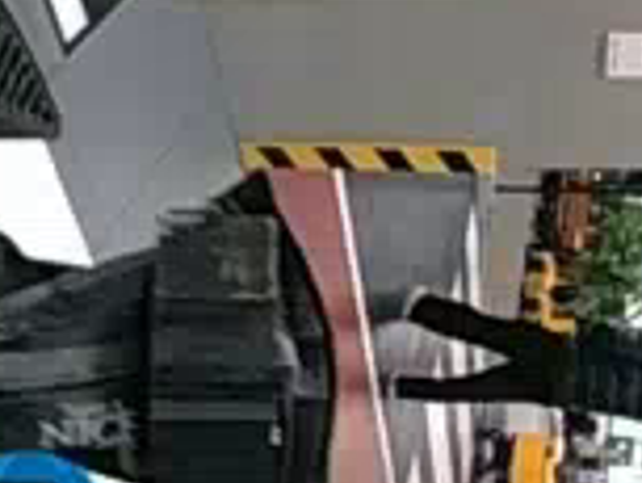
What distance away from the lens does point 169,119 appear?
7.926ft

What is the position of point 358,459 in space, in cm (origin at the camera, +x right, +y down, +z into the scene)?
(17.2, 97.9, 400.1)

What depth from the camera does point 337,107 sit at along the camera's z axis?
8.744 ft

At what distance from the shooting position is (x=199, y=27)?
2561mm

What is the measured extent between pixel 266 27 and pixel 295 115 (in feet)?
0.89

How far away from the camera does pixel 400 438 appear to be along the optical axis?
4668 mm

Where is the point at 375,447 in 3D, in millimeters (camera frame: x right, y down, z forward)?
(262, 977, 4235)

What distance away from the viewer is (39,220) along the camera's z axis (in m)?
0.64

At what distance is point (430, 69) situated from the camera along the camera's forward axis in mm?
2518

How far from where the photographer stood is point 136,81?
2.24 meters

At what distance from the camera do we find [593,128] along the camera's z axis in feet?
8.15

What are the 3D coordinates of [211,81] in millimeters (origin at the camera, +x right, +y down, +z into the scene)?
(-306, -450, 2647)

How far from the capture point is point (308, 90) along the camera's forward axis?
8.707 feet

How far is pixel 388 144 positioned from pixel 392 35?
0.34 m
